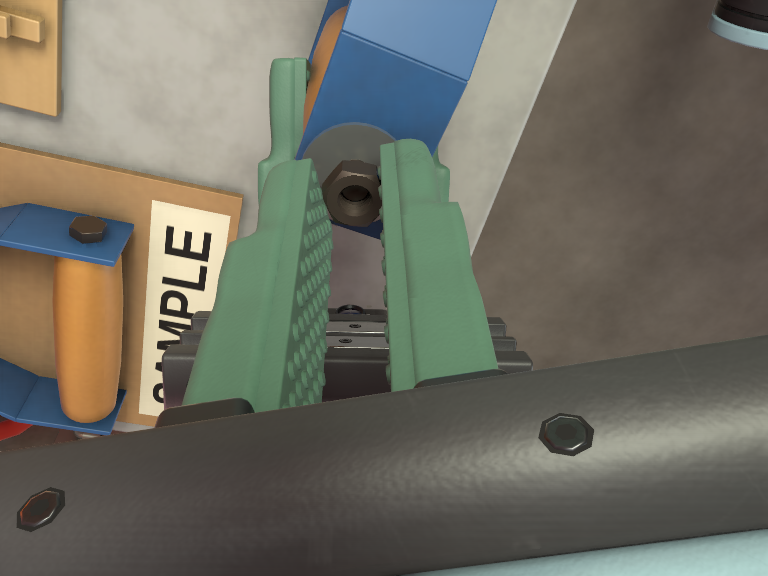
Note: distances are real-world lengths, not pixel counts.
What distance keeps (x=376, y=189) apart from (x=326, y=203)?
1.2 cm

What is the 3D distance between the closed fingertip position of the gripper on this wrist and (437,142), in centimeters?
2.3

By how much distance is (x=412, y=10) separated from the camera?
142mm

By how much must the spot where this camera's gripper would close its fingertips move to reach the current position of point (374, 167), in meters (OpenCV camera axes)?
(0.004, -0.004, -0.004)

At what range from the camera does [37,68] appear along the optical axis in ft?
0.831

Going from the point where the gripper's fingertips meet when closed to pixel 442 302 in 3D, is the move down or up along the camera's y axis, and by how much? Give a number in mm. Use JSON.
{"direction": "down", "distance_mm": 24}

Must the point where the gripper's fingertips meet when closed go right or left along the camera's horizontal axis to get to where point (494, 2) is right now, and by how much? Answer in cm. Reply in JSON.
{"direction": "right", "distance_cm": 3.1}

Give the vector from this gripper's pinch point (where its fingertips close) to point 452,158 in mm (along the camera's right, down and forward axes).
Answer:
(36, -33, 135)

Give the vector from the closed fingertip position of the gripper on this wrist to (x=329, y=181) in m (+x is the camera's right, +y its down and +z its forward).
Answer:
(-0.005, -0.001, -0.004)

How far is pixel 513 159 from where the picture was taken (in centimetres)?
116.7

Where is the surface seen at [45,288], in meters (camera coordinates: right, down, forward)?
(-0.162, 0.000, 0.318)

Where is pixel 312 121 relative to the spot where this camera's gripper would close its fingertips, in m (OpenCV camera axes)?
(-0.010, -0.015, 0.000)

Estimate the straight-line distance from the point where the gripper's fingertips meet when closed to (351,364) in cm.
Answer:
6.5

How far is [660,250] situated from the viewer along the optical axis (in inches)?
50.82

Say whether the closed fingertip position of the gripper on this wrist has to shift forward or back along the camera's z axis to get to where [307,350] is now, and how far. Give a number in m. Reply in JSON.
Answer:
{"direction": "back", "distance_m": 0.044}

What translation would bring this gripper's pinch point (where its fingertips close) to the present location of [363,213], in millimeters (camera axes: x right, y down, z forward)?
(2, 6, -2)

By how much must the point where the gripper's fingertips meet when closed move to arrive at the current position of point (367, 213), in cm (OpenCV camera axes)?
(0.3, 0.6, -0.2)

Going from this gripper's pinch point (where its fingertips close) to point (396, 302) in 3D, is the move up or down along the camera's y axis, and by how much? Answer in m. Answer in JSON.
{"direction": "down", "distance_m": 0.025}

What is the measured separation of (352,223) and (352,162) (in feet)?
0.044

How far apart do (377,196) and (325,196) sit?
0.038 ft
